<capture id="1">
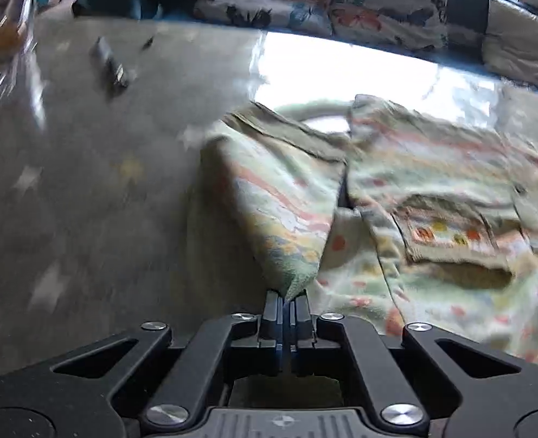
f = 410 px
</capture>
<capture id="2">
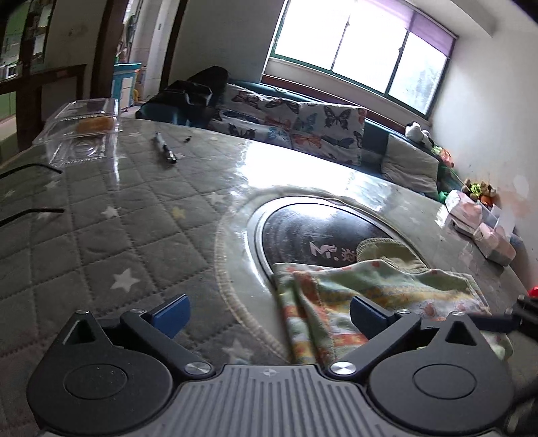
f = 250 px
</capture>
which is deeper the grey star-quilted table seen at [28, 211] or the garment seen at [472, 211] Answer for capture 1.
the garment
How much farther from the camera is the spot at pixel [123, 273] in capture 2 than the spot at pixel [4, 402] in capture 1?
4.8 in
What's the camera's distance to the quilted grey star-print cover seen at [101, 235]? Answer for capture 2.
around 7.9 in
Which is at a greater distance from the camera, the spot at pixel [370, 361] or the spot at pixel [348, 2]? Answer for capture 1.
the spot at pixel [348, 2]
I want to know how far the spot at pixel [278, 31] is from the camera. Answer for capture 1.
around 59.8 in
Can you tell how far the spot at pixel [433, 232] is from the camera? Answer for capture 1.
around 9.7 in
